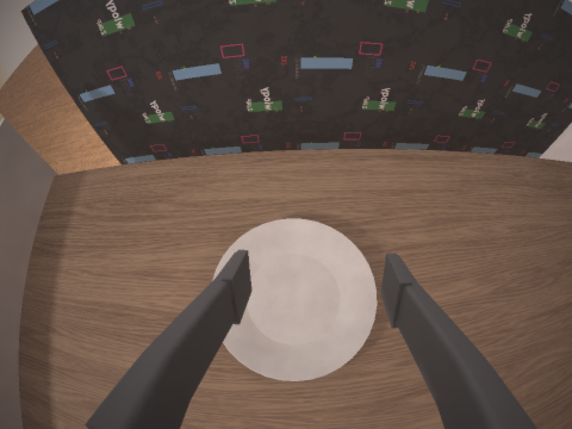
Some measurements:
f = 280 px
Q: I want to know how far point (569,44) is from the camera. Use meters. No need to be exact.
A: about 0.37 meters
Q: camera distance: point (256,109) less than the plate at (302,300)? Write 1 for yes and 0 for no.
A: 0
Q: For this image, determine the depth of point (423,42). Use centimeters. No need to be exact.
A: about 50 centimeters
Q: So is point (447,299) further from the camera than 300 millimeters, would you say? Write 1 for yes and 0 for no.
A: 1
